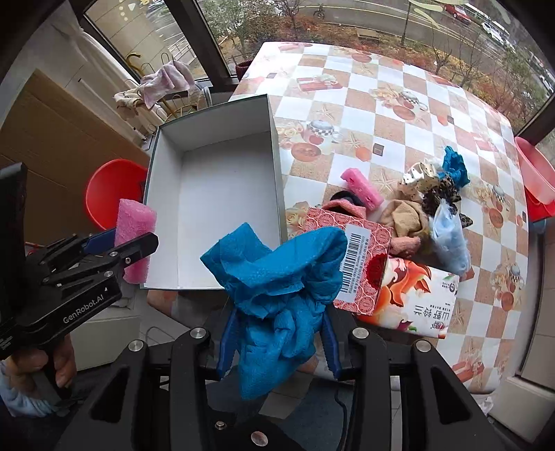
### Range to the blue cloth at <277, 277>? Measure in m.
Approximately 0.087 meters.

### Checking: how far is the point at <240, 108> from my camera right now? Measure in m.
Approximately 0.301 meters.

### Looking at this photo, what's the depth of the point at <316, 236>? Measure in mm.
Approximately 95 millimeters.

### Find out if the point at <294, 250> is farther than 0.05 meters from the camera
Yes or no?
Yes.

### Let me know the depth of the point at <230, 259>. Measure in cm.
Approximately 9.6 centimeters.

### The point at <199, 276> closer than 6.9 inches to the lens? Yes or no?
No.

